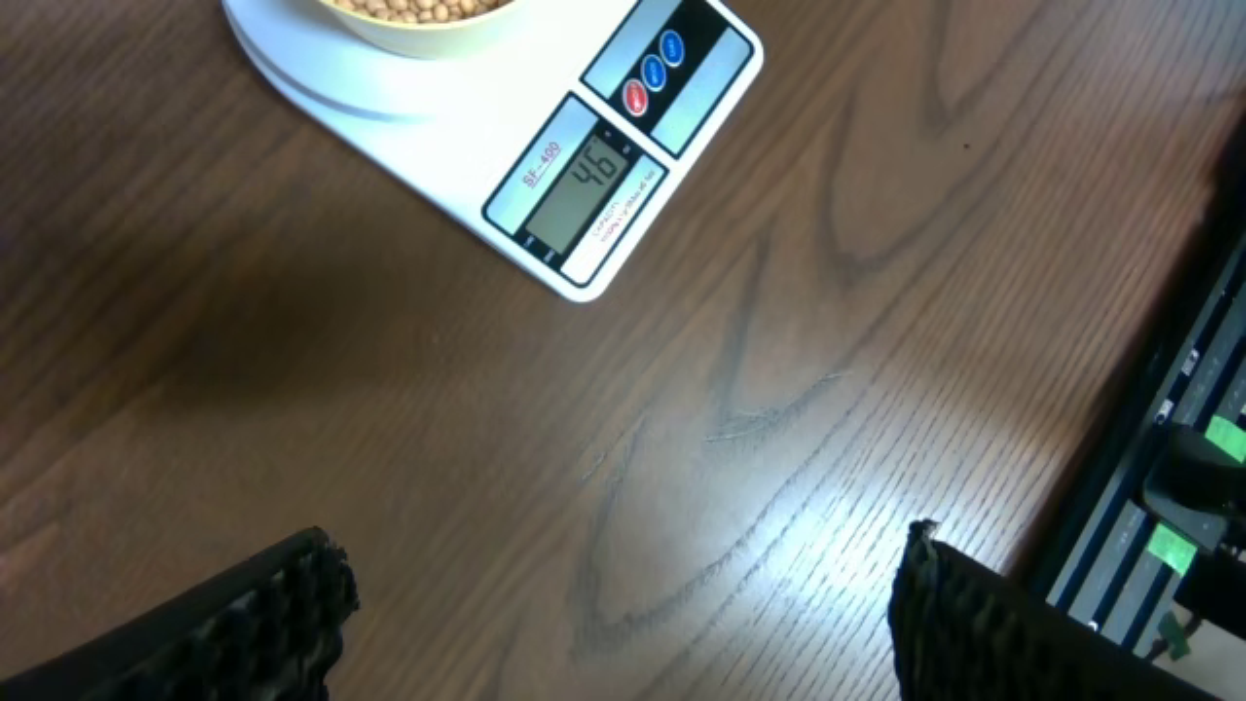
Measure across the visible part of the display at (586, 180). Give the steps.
Physical span ~ 5.1 cm
Edges: (543, 239), (612, 147)
Apparent span = sqrt((612 - 543)**2 + (239 - 147)**2) = 115 px
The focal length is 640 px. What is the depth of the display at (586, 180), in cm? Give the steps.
Distance from the camera = focal length * physical span / apparent span = 640 * 5.1 / 115 = 28.4 cm
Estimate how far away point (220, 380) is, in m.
0.27
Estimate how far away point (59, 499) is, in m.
0.26
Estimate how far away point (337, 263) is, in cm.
27.8
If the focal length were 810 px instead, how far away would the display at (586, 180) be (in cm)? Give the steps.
Distance from the camera = focal length * physical span / apparent span = 810 * 5.1 / 115 = 35.9 cm
